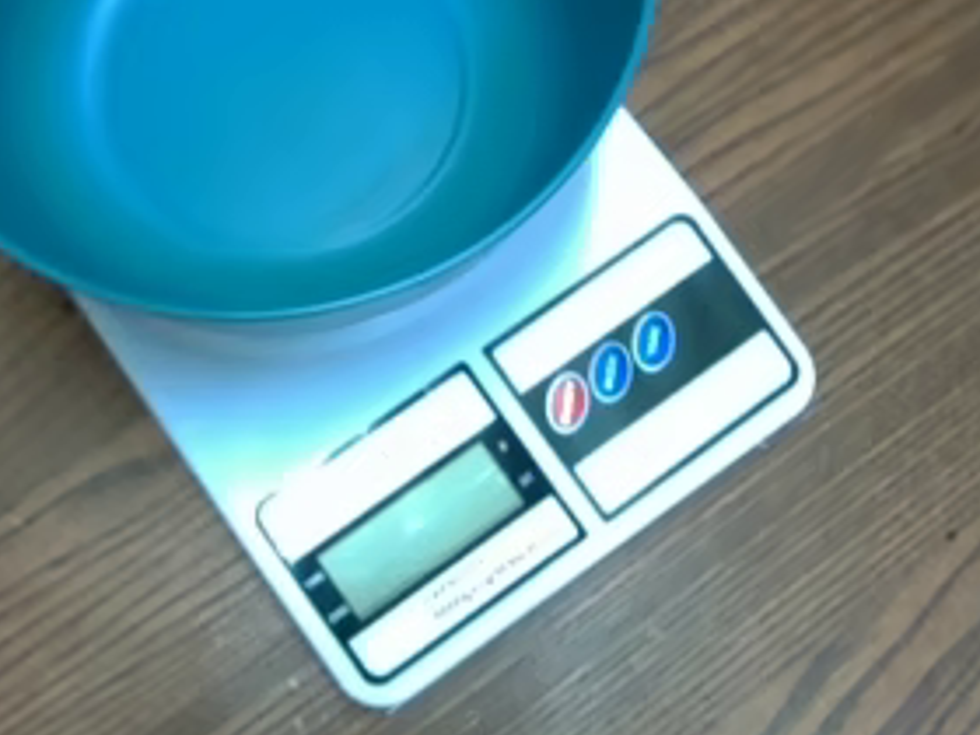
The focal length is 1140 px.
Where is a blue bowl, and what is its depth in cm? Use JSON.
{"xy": [257, 22], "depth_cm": 29.8}
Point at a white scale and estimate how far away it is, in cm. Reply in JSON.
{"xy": [435, 446], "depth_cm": 29.5}
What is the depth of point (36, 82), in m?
0.281
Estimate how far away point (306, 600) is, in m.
0.289
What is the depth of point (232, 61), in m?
0.296
